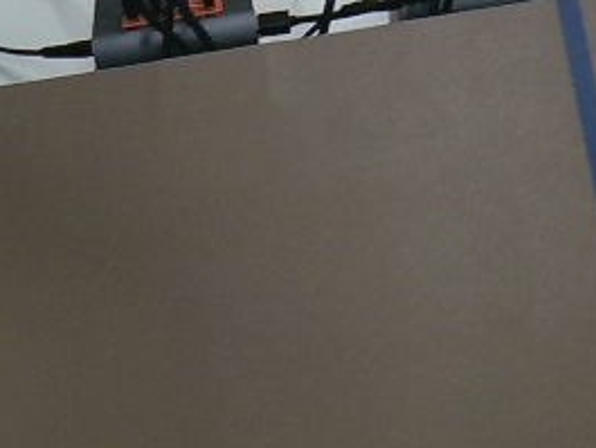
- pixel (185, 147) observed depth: 48.6 centimetres
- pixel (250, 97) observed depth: 49.3 centimetres
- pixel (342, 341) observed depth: 44.6 centimetres
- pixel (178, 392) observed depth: 44.2 centimetres
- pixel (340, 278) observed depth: 45.7 centimetres
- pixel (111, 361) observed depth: 45.0 centimetres
